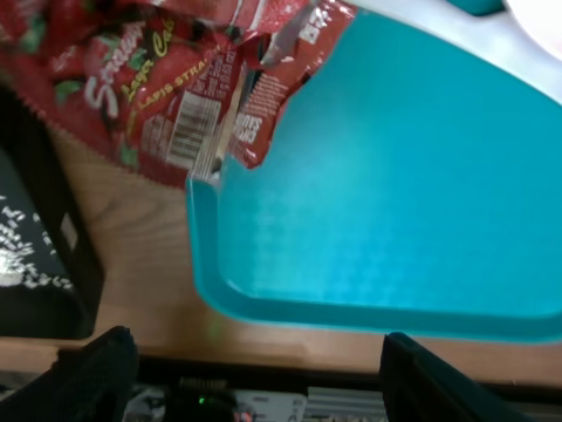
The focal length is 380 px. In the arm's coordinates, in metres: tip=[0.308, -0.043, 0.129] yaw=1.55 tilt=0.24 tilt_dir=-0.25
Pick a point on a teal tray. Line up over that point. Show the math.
Teal tray: pixel (427, 216)
Going straight down, the gripper lands at: (271, 125)
Gap right in the image ≈ 0.098 m
Gap up in the image ≈ -0.066 m
Image right, in the arm's axes = (cos(yaw), sin(yaw)) = (cos(1.55), sin(1.55)) = (0.021, 1.000)
Image up, in the arm's axes = (-sin(yaw), cos(yaw)) = (-1.000, 0.021)
Move = gap right × image right + gap up × image up = 0.098 × (0.021, 1.000) + (-0.066) × (-1.000, 0.021) = (0.068, 0.097) m
Target = tip + move = (0.308, -0.043) + (0.068, 0.097) = (0.376, 0.054) m
Length of the move = √(0.068² + 0.097²) = 0.118 m
Already lined up (within 0.02 m)? 0.118 ≥ 0.02, so no
